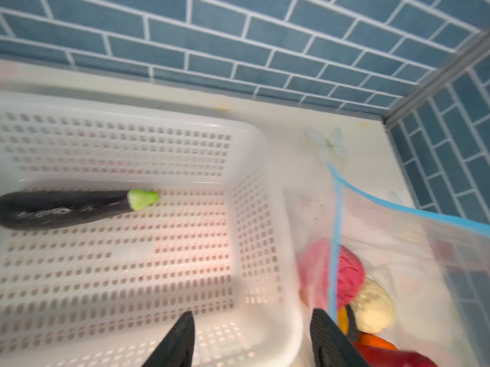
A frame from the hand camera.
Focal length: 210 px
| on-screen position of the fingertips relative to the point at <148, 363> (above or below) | above |
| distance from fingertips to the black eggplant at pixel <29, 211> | 284 millimeters |
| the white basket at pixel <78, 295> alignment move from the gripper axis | left 204 millimeters; down 117 millimeters |
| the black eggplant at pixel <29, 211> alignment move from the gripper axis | left 245 millimeters; down 25 millimeters |
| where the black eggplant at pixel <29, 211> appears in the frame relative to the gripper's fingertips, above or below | above |
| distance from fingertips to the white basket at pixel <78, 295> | 261 millimeters |
